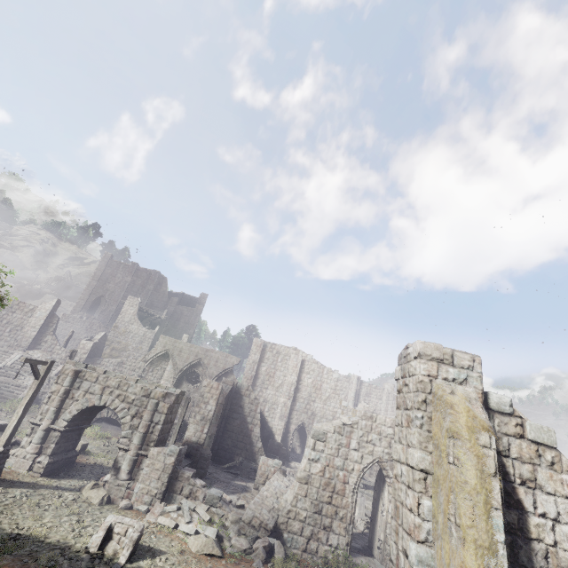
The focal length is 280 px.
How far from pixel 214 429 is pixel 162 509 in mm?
6214

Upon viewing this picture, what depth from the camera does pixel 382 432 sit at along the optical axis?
45.8ft

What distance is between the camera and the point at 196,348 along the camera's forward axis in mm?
34875

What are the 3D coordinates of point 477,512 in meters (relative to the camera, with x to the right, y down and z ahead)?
(2.94, 3.47, 4.31)

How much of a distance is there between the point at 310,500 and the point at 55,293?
76516mm

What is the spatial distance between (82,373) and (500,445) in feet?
57.6

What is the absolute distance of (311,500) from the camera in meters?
12.9

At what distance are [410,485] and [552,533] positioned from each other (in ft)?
8.33

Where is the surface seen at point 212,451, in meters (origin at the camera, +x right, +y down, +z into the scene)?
(-5.53, 12.94, 21.97)

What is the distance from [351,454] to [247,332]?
65920 millimetres

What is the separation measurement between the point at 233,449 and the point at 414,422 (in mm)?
20583

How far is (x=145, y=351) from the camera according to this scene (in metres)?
42.9

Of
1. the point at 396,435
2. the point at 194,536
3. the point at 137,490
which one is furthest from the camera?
the point at 137,490

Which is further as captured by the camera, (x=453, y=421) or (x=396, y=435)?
(x=396, y=435)

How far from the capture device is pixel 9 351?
26938mm

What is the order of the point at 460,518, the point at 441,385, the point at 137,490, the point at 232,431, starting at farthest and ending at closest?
the point at 232,431 > the point at 137,490 > the point at 441,385 > the point at 460,518

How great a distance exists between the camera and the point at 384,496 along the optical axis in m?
13.4

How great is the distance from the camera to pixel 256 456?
72.9 feet

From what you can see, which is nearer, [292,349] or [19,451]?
[19,451]

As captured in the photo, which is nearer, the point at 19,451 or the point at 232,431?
the point at 19,451

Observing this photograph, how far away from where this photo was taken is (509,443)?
577 centimetres

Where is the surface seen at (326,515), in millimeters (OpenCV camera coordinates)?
(1879, 10303, 12656)

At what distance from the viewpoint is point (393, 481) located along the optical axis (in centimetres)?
634
